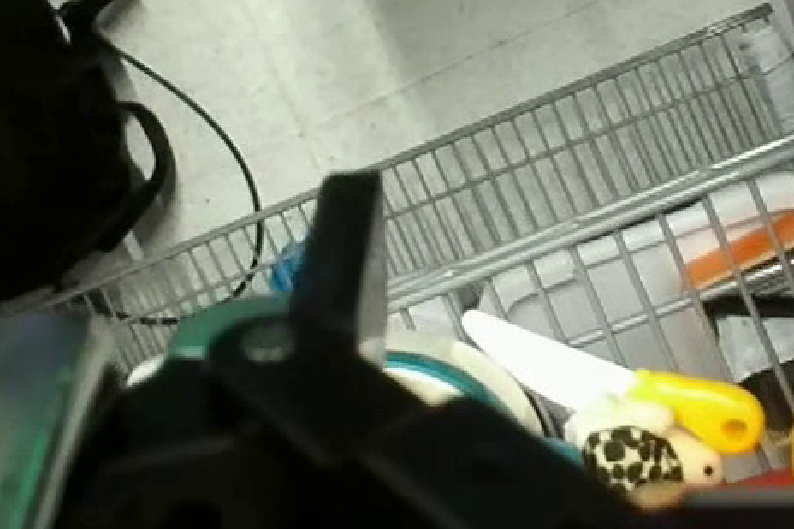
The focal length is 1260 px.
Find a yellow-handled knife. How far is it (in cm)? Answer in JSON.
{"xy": [572, 379], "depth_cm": 52.1}
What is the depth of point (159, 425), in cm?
11.2
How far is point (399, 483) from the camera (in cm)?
8.8
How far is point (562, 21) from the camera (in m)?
1.235
